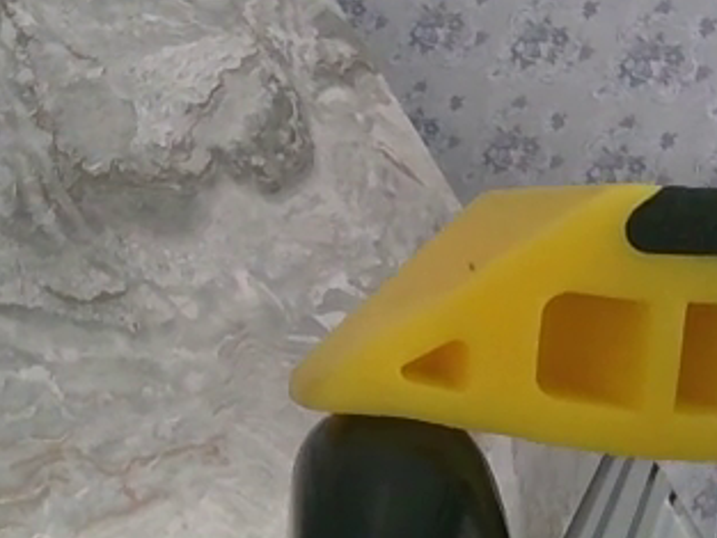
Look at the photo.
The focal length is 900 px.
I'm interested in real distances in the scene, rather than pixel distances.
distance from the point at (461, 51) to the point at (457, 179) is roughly 105 mm
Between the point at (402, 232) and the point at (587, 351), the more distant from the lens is the point at (402, 232).
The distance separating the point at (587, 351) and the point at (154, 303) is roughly 339 mm.
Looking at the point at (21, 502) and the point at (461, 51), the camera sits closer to the point at (21, 502).
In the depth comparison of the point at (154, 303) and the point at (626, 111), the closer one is the point at (154, 303).
